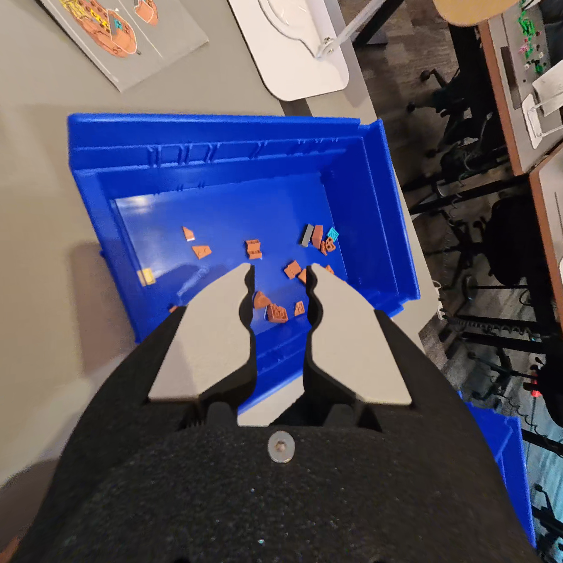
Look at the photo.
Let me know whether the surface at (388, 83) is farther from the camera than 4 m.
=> No.
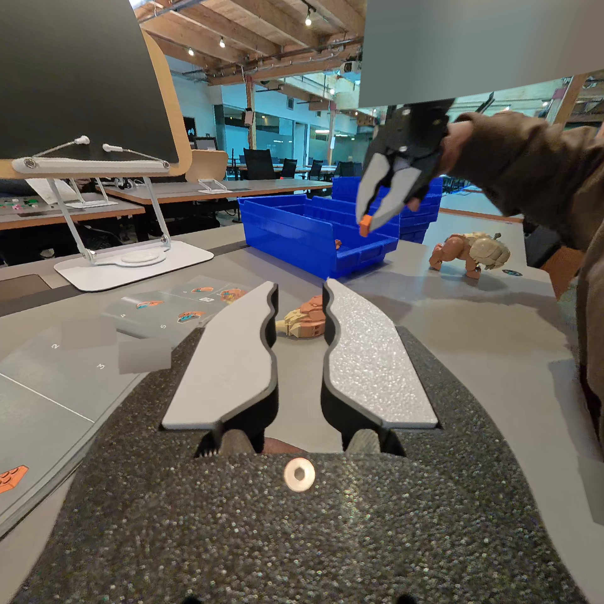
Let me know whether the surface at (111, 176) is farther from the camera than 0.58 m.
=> No.
